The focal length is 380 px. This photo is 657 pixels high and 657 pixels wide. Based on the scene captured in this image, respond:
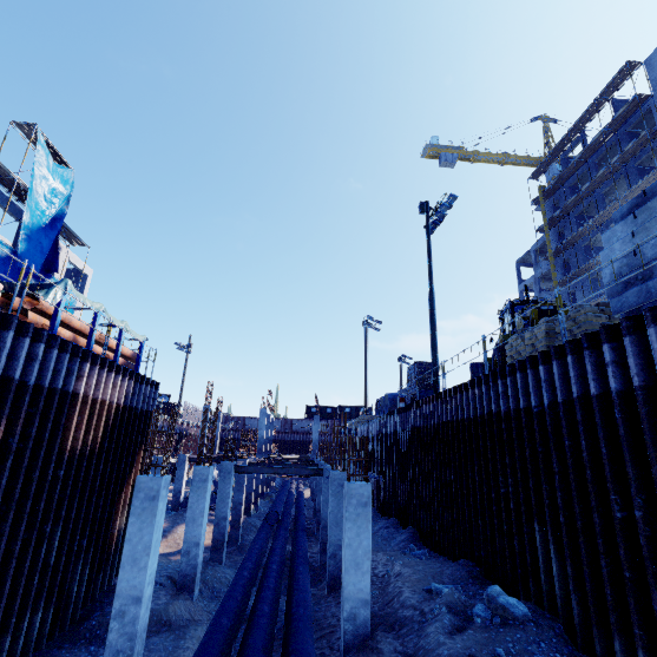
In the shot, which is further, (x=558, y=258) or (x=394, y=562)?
(x=558, y=258)

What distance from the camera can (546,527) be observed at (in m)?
8.70

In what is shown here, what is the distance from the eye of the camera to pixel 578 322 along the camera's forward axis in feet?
30.7

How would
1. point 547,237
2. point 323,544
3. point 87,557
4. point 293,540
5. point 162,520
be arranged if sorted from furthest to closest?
1. point 547,237
2. point 323,544
3. point 293,540
4. point 87,557
5. point 162,520

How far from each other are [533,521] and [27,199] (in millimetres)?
29216

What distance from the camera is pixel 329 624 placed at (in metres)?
10.6

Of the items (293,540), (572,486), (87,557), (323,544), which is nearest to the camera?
(572,486)

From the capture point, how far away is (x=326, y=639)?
388 inches

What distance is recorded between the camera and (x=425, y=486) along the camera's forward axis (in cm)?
1692

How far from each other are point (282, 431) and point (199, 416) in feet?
48.9

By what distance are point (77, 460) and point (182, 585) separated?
5651 millimetres

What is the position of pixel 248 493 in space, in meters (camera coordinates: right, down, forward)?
(-5.74, 11.87, 27.31)

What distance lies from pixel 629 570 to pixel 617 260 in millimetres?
5742

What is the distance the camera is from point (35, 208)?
23.3 meters

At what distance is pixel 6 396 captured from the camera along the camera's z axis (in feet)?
25.9

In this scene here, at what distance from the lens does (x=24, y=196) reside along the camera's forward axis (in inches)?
895

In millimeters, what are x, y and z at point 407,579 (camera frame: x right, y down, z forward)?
(2392, 7576, 11447)

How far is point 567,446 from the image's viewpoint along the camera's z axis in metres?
7.95

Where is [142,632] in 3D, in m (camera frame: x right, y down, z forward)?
(-4.08, 6.67, 8.38)

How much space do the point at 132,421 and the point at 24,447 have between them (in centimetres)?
552

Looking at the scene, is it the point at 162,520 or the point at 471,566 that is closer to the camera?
the point at 162,520

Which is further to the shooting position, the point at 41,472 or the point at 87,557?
the point at 87,557

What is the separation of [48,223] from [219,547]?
22.6 metres
